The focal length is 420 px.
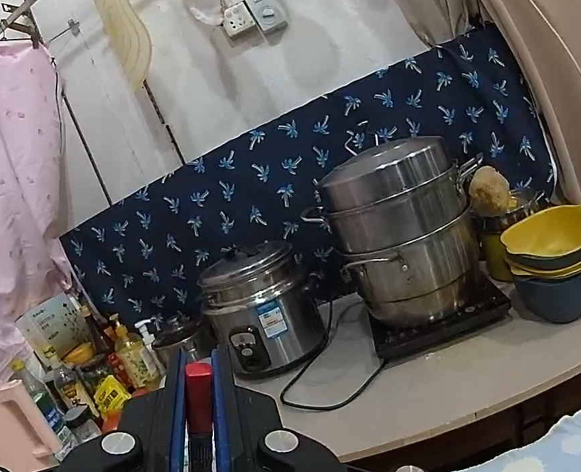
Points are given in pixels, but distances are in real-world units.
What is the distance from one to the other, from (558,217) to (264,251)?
2.120 ft

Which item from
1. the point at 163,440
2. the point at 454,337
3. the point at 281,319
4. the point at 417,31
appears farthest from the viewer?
the point at 417,31

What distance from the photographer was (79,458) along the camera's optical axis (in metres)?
0.06

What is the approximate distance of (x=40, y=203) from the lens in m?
1.08

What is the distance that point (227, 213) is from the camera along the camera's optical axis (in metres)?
1.11

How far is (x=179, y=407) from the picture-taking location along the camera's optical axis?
0.283 feet

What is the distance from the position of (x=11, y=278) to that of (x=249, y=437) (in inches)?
45.08

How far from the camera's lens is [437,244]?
71.0 centimetres

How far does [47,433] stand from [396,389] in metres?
0.61

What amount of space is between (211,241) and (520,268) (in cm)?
79.2

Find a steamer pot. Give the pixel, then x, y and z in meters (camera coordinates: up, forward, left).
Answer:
(400,236), at (0.000, 0.715, -0.193)

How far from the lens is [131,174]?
1.23 meters

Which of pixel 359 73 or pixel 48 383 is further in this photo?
pixel 359 73

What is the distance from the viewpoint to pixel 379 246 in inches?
28.84

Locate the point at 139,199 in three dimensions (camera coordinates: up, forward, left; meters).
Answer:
(0.106, 1.125, 0.425)

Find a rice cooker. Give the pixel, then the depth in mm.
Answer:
(265,310), 852 mm

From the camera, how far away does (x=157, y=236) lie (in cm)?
114.8

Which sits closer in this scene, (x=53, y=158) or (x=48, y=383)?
(x=48, y=383)

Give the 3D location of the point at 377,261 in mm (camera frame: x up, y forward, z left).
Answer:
(-44, 736, -156)
